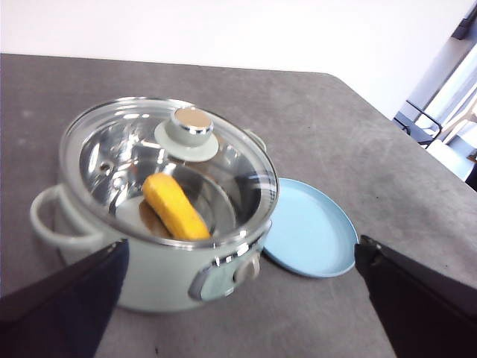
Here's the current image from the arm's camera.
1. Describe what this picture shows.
A pale pot with a glass lid and a yellow corn-like object sits on a dark table beside a light blue plate.
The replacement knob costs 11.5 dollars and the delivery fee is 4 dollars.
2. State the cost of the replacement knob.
11.5 dollars
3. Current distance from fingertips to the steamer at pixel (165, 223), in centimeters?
Something like 28.7 cm.
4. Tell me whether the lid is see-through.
Yes, it is see-through.
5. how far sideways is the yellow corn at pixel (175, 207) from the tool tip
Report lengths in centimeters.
From here, 8.0 cm left.
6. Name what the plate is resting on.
A dark table
